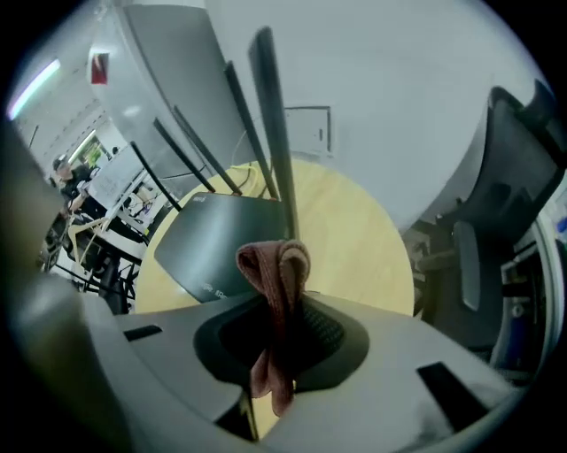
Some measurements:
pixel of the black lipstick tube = no black lipstick tube in this image
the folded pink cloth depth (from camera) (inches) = 3.4
